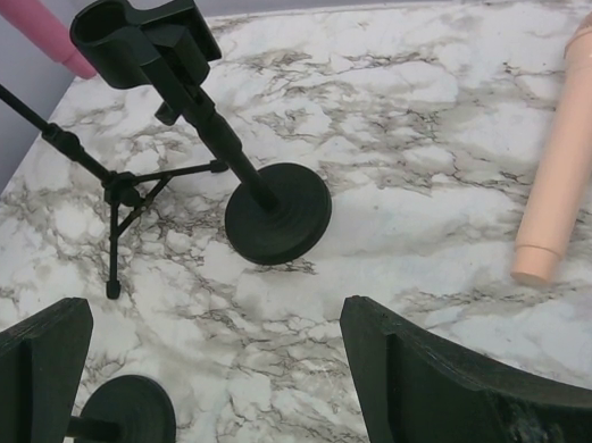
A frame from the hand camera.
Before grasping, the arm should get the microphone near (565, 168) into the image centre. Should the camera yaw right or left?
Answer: Right.
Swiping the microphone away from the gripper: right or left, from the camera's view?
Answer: Right.
